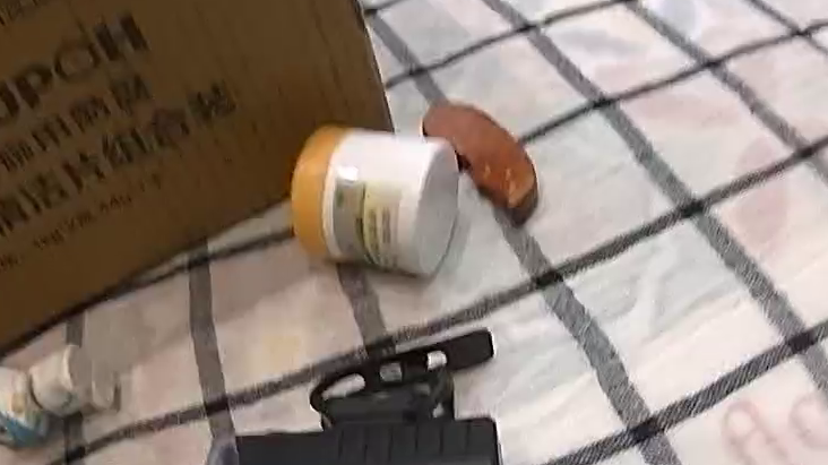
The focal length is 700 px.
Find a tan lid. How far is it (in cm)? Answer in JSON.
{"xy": [317, 194], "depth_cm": 19.5}
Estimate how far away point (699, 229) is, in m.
0.20
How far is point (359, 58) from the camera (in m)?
0.21
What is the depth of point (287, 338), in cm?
21.2
